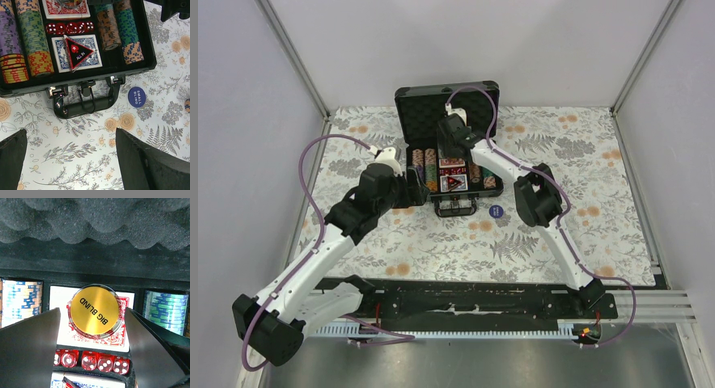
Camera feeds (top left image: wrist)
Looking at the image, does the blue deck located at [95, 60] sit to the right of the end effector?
yes
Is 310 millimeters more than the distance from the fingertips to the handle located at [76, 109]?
yes
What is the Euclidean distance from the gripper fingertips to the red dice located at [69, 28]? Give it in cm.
About 25.6 centimeters.
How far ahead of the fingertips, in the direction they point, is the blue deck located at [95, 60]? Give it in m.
Something like 0.218 meters.
